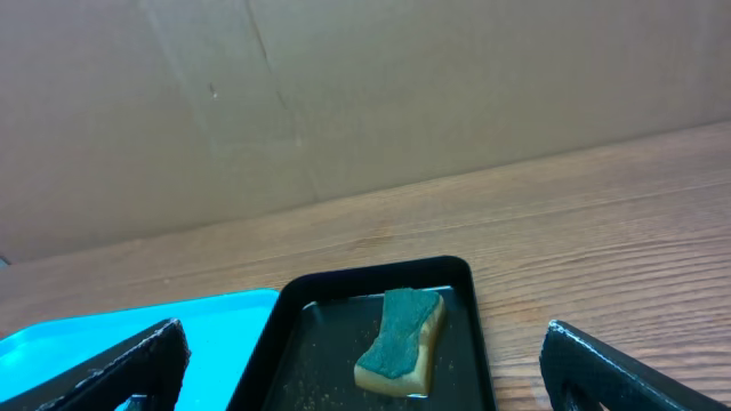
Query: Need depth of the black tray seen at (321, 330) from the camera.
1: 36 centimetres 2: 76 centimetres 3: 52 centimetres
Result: 1
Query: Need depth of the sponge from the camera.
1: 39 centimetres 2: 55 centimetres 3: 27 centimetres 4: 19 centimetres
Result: 3
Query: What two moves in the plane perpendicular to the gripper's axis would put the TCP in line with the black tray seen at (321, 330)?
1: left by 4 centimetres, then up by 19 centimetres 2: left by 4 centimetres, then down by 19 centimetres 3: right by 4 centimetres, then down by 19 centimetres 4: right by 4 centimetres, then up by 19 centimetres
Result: 2
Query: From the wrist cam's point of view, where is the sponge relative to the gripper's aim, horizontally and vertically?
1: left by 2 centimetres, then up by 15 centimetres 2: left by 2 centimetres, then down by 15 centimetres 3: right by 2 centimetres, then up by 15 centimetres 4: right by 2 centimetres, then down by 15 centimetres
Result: 4
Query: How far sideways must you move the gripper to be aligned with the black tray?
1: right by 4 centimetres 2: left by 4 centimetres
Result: 2
